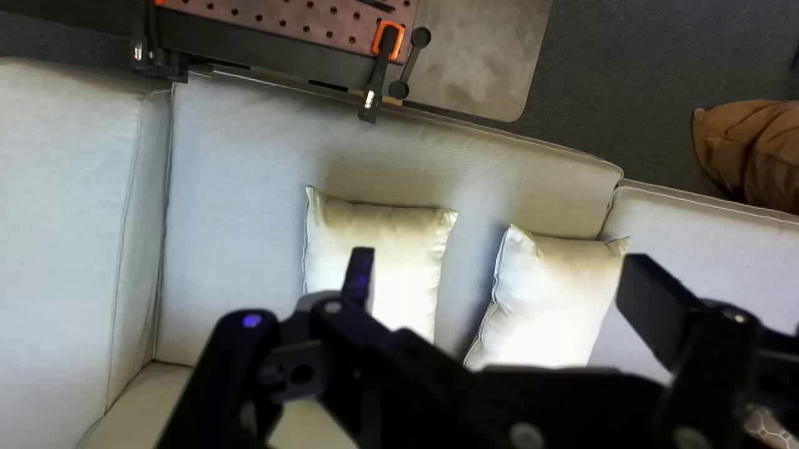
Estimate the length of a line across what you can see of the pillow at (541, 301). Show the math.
True size ≈ 21.0 cm
Edges: (493, 287), (602, 320)
Size in the image = √((602 − 493)² + (320 − 287)²) = 114 px
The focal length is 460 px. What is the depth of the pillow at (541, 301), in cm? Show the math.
Depth = focal length × true size ÷ size in the image = 460 × 21.0 ÷ 114 = 84.7 cm
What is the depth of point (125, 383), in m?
0.962
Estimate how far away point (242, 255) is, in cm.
90.0
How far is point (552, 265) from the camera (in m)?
0.820
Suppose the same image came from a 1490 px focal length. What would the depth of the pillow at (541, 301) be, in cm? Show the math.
Depth = focal length × true size ÷ size in the image = 1490 × 21.0 ÷ 114 = 274.5 cm
